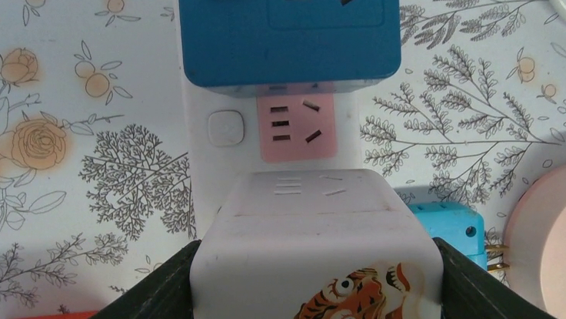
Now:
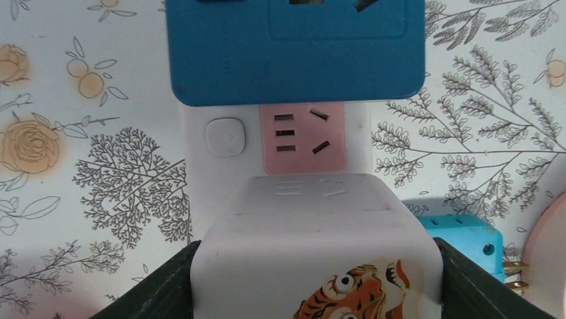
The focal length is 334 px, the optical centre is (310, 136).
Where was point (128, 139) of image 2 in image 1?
[132, 136]
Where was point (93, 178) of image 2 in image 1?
[98, 173]
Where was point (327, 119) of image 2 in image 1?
[318, 110]
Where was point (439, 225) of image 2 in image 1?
[424, 210]
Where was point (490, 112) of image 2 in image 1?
[468, 105]
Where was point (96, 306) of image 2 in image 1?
[100, 297]
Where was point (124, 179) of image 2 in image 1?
[128, 173]
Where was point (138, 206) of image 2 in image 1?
[141, 199]
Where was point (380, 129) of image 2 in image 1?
[368, 122]
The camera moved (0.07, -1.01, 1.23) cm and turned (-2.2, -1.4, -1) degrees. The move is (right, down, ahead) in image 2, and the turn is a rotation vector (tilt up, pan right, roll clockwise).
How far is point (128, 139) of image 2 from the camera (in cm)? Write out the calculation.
In image 1: (132, 136)
Lens distortion: small
Corrected for the turn = (132, 136) rotated by (2.2, 1.4, 1) degrees = (142, 120)
Parallax in y = 120 − 139 = -19 px
Pixels from centre = 120 − 136 = -16 px
Depth = (focal length × move down − pixels from centre × move ahead) / parallax = (334 × (-1.01) − (-16) × 1.23) / (-19) = (-337.34 − (-19.68)) / (-19) = -317.66 / (-19) = 16.7 cm
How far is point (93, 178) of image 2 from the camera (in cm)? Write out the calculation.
In image 1: (98, 173)
Lens distortion: small
Corrected for the turn = (98, 173) rotated by (2.2, 1.4, 1) degrees = (109, 156)
Parallax in y = 156 − 178 = -22 px
Pixels from centre = 156 − 136 = 20 px
Depth = (focal length × move down − pixels from centre × move ahead) / parallax = (334 × (-1.01) − 20 × 1.23) / (-22) = (-337.34 − 24.6) / (-22) = -361.94 / (-22) = 16.5 cm
